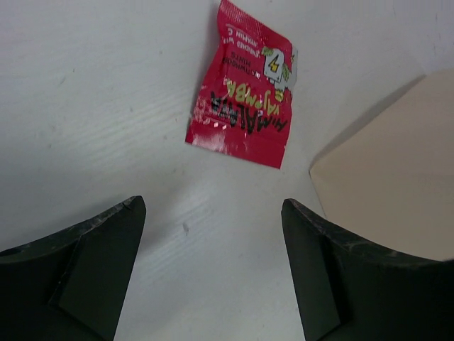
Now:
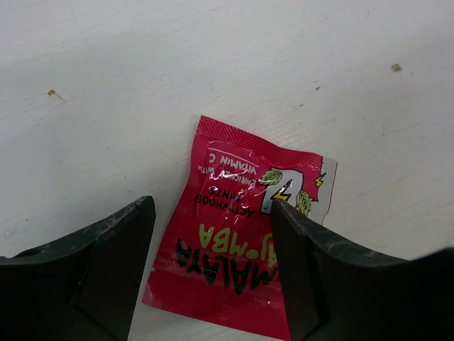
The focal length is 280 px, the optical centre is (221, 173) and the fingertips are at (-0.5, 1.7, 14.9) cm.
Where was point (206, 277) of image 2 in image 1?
[230, 120]
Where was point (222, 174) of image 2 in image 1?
[238, 44]
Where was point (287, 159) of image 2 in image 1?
[275, 40]
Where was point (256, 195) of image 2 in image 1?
[260, 62]
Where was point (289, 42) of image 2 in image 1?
out of view
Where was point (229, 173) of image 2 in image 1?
[242, 44]
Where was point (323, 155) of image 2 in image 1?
[291, 43]
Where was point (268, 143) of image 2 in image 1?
[264, 26]
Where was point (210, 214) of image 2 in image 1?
[232, 72]
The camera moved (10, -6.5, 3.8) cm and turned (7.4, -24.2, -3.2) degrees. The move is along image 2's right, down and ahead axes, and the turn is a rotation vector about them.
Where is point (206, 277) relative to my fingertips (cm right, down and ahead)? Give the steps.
In image 1: (230, 120)
Lens distortion: small
Corrected for the turn = (230, 120) rotated by (-7.4, 24.2, 3.2) degrees = (359, 158)
Shift in x = 359 - 206 = 153 px
Pixels from centre = 359 - 221 = 138 px
Depth = (focal length * move right - pixels from centre * move ahead) / shift = (280 * 10 - 138 * 3.8) / 153 = (2800 - 524.4) / 153 = 2275.6 / 153 = 14.9 cm
Right of the camera = (x - centre x) * depth / focal length = (206 - 221) * 14.9 / 280 = -0.8 cm
Down from the camera = (y - centre y) * depth / focal length = (277 - 173) * 14.9 / 280 = 5.5 cm
From the fingertips = (right, down, depth) - fingertips = (-0.8, 5.5, 14.9) - (-0.5, 1.7, 14.9) = (-0.3, 3.8, 0.0) cm
Would closing now pinch that exact spot? no
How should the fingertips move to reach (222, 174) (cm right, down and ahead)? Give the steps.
In image 1: (238, 44)
Lens distortion: small
Corrected for the turn = (238, 44) rotated by (-7.4, 24.2, 3.2) degrees = (371, 77)
Shift in x = 371 - 222 = 149 px
Pixels from centre = 371 - 221 = 150 px
Depth = (focal length * move right - pixels from centre * move ahead) / shift = (280 * 10 - 150 * 3.8) / 149 = (2800 - 570) / 149 = 2230 / 149 = 15.0 cm
Right of the camera = (x - centre x) * depth / focal length = (222 - 221) * 15.0 / 280 = 0.1 cm
Down from the camera = (y - centre y) * depth / focal length = (174 - 173) * 15.0 / 280 = 0.1 cm
From the fingertips = (right, down, depth) - fingertips = (0.1, 0.1, 15.0) - (-0.5, 1.7, 14.9) = (0.6, -1.6, 0.1) cm
Would closing now pinch that exact spot? maybe
